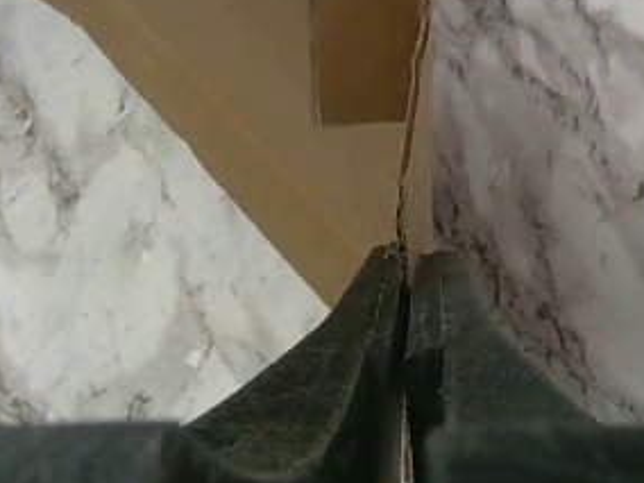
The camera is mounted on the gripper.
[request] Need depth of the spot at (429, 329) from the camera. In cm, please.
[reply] 10.5 cm
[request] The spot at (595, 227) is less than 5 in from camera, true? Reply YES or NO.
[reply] NO
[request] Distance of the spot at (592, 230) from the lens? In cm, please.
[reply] 24.4 cm
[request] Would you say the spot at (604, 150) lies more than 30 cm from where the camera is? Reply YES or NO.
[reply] NO
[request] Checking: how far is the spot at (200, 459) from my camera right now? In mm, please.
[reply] 37 mm
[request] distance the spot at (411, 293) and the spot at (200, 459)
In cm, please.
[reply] 8.6 cm
